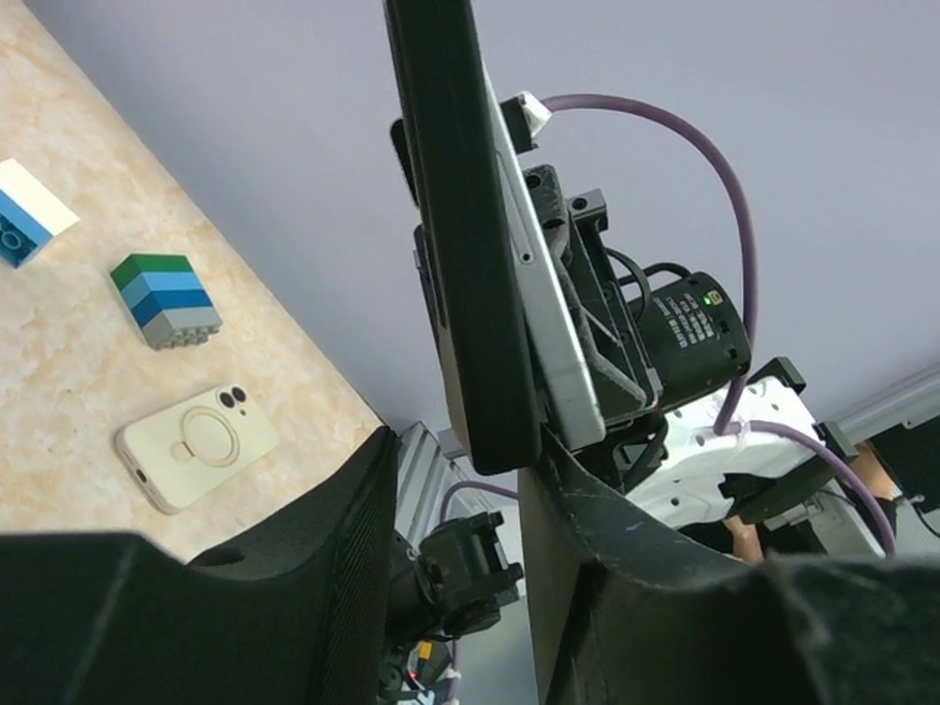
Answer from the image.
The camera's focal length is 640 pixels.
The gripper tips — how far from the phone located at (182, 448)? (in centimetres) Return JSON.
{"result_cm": 41.9}
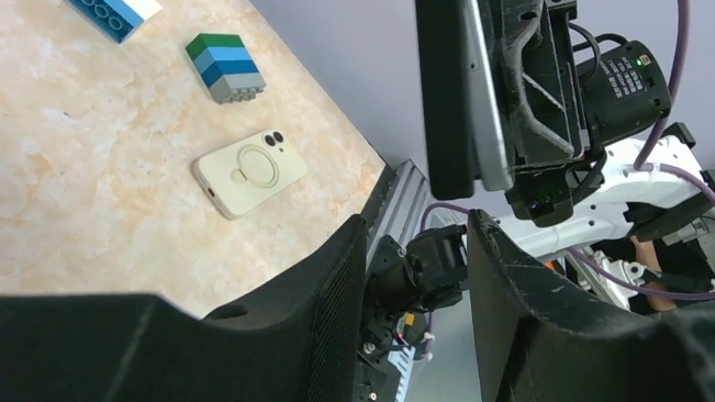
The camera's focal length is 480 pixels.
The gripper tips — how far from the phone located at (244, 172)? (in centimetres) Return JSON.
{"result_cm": 43.5}
